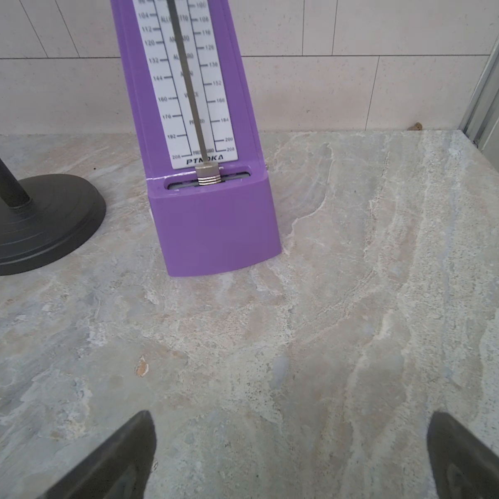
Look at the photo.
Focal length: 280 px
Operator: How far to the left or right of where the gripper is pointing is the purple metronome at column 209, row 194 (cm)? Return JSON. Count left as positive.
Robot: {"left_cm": 5.7}
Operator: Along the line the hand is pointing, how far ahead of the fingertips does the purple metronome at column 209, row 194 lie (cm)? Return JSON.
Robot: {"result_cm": 12.9}
